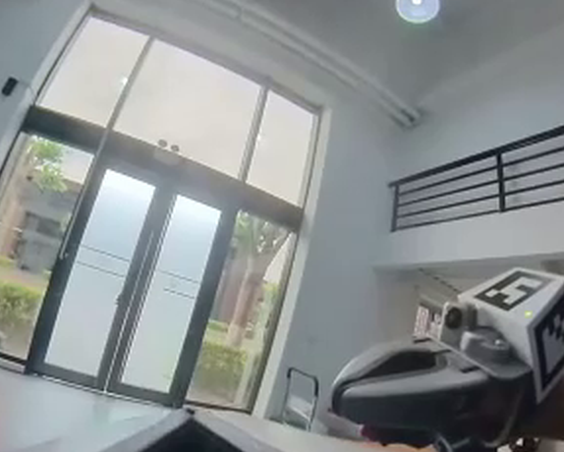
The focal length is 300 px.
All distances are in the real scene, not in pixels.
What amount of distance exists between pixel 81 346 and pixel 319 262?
2.92 metres

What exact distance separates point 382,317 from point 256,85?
368.3 cm

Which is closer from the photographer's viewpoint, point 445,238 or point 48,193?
point 48,193

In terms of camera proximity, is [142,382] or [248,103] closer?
[142,382]

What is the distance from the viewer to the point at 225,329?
330.4cm

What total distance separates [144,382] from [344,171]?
3.70 meters

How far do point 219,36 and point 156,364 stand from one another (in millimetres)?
4187

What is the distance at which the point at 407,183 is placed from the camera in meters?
4.57

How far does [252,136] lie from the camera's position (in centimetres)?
395.1

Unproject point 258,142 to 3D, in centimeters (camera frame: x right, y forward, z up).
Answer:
(-28.4, 400.4, 111.6)

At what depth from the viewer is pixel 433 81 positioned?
4.79 metres

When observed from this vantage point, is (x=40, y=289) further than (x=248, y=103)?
No

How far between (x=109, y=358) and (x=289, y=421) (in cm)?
214.5

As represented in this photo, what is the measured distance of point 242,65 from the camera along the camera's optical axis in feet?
13.35

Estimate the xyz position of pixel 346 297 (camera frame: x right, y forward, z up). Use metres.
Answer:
(0.852, 3.887, -0.901)

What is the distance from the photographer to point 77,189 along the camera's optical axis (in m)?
2.72

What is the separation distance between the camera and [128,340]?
269.7 centimetres

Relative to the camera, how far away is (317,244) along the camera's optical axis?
12.424 ft

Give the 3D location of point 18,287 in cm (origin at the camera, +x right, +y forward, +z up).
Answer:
(-264.1, 220.6, -58.2)

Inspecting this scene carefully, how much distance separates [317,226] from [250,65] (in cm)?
241.5

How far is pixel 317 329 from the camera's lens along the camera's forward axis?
3567mm
